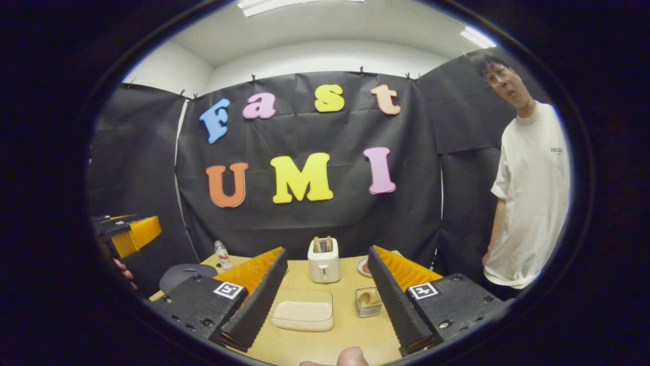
<question>Please determine how far apart the spot at (403, 131) and the spot at (297, 132) are. Answer in millimeters.</question>
<answer>708 mm</answer>
<question>So how far away from us is the spot at (302, 258) in this picture in millimeters?</question>
<answer>919 mm</answer>
<question>How far is the spot at (449, 195) away from the spot at (311, 184) in millimeters?</question>
<answer>924 mm</answer>
<question>Could you estimate how far the spot at (449, 195) is from the camera in millimeters?</question>
<answer>880 mm</answer>
<question>What distance separates the spot at (311, 184) from the camera in millimeters?</question>
<answer>955 mm</answer>
<question>Measure how far the spot at (302, 258) and the spot at (227, 90) are from each other. Answer in millimeters.</question>
<answer>1446 mm</answer>
